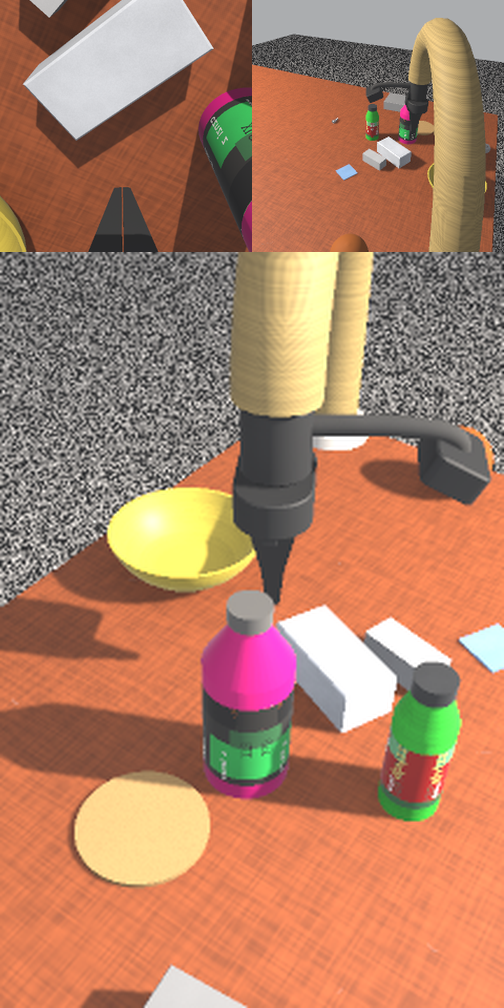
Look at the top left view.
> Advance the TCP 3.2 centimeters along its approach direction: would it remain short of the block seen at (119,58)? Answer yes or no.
yes
